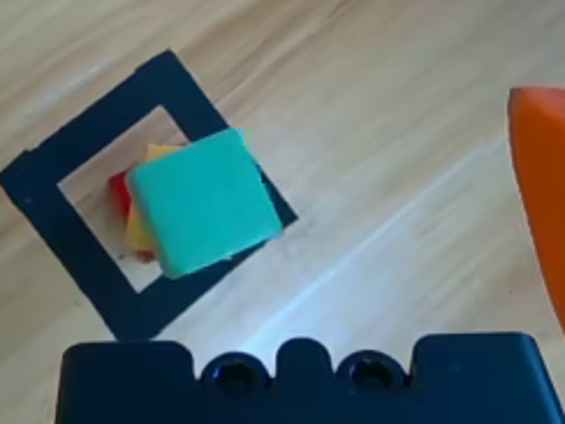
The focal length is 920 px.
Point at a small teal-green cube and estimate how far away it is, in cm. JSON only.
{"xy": [204, 205], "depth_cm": 31.0}
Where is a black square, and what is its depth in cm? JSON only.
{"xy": [133, 313], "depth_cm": 41.7}
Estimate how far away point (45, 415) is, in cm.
40.4
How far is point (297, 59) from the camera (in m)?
0.45
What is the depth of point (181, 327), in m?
0.42
